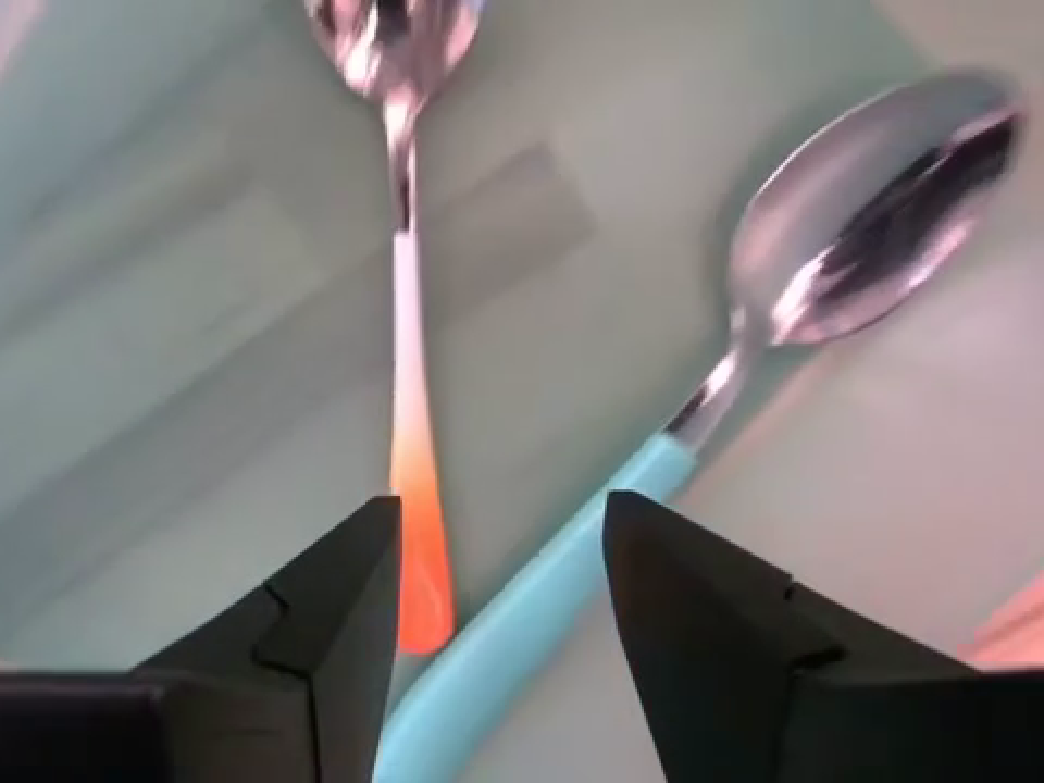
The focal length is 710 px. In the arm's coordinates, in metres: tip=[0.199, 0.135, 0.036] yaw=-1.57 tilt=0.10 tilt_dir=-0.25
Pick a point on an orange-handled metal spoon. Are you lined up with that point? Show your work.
Orange-handled metal spoon: pixel (403, 327)
Where the gripper would land: (482, 429)
Error right in the image ~ -0.017 m
Error up in the image ~ 0.023 m
Image right, in the arm's axes = (cos(yaw), sin(yaw)) = (cos(-1.57), sin(-1.57)) = (0.001, -1.000)
Image up, in the arm's axes = (-sin(yaw), cos(yaw)) = (1.000, 0.001)
Move = error right * image right + error up * image up = -0.017 * (0.001, -1.000) + 0.023 * (1.000, 0.001) = (0.023, 0.017) m
Target = tip + move = (0.199, 0.135) + (0.023, 0.017) = (0.222, 0.152) m
Length of the move = sqrt(0.023**2 + 0.017**2) = 0.029 m
Lined up (within 0.02 m)? 0.029 >= 0.02, so no
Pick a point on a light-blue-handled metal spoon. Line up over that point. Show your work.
Light-blue-handled metal spoon: pixel (784, 286)
Where the gripper would land: (482, 429)
Error right in the image ~ 0.059 m
Error up in the image ~ 0.032 m
Image right, in the arm's axes = (cos(yaw), sin(yaw)) = (cos(-1.57), sin(-1.57)) = (0.001, -1.000)
Image up, in the arm's axes = (-sin(yaw), cos(yaw)) = (1.000, 0.001)
Move = error right * image right + error up * image up = 0.059 * (0.001, -1.000) + 0.032 * (1.000, 0.001) = (0.032, -0.059) m
Target = tip + move = (0.199, 0.135) + (0.032, -0.059) = (0.231, 0.076) m
Length of the move = sqrt(0.032**2 + (-0.059)**2) = 0.067 m
Lined up already (within 0.02 m)? 0.067 >= 0.02, so no
